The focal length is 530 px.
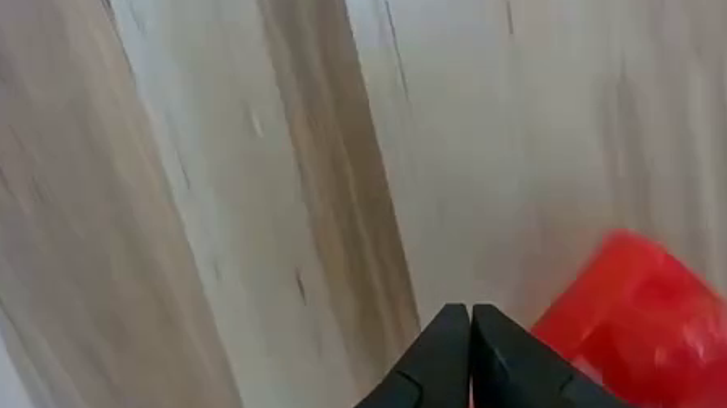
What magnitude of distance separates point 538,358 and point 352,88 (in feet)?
0.214

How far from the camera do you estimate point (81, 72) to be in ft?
0.364

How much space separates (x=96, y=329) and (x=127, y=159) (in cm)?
3.8

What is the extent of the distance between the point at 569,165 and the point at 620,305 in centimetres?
3.2

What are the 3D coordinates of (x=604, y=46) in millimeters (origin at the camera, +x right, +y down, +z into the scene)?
(51, -34, 108)

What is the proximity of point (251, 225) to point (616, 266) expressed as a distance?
0.080 meters

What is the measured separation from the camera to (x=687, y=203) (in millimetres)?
113

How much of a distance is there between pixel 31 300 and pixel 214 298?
38 mm

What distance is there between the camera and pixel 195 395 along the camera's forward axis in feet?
0.398

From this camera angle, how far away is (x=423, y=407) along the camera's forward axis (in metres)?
0.062

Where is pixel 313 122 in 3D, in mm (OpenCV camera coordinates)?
(-10, -17, 112)

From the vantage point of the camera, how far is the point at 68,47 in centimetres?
11.0

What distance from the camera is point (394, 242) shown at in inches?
4.54

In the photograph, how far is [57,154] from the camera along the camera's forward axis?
0.372 feet

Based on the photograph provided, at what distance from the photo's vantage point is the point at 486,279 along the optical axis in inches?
4.58

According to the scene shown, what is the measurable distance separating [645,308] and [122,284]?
0.363 feet

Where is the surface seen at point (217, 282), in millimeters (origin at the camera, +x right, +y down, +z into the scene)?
(-31, 17, 117)

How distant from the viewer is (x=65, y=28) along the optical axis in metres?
0.110
